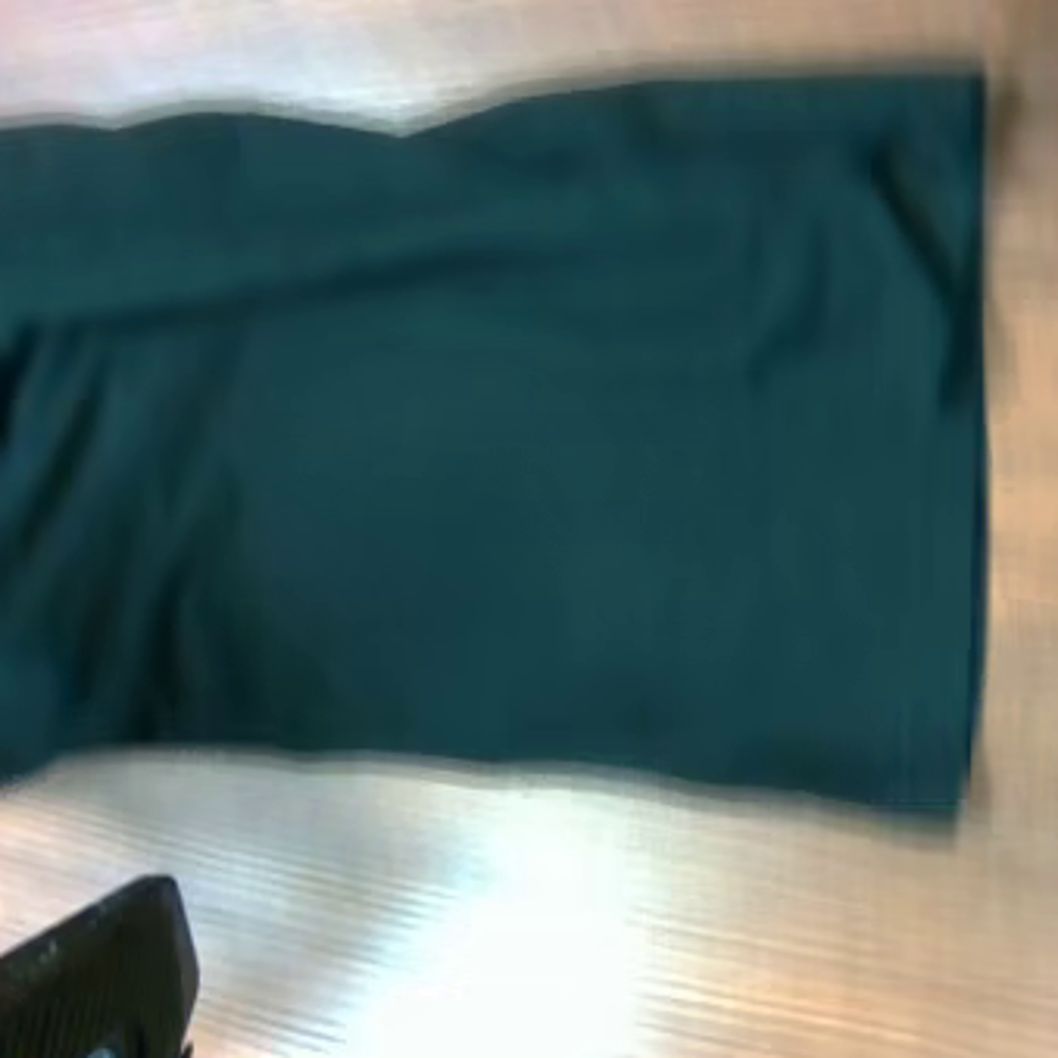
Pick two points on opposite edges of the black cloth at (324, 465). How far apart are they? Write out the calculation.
True size ≈ 24.0 cm
Edges: (319, 751), (331, 130)
Apparent size = √((331 − 319)² + (751 − 130)²) = 621 px
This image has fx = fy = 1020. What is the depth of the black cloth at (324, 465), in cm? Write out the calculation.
Distance = focal length × true size / apparent size = 1020 × 24.0 / 621 = 39.4 cm
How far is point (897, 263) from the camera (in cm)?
32.2
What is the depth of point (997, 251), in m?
0.315
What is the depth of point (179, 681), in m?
0.423
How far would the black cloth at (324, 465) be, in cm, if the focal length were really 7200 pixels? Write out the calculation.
Distance = focal length × true size / apparent size = 7200 × 24.0 / 621 = 278.3 cm
